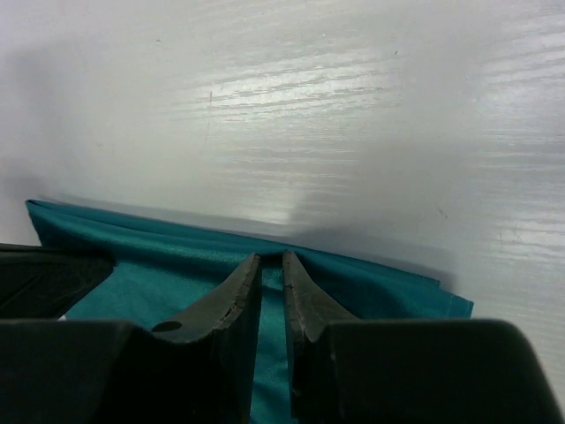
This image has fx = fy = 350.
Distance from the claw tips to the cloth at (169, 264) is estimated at 0.071 meters.
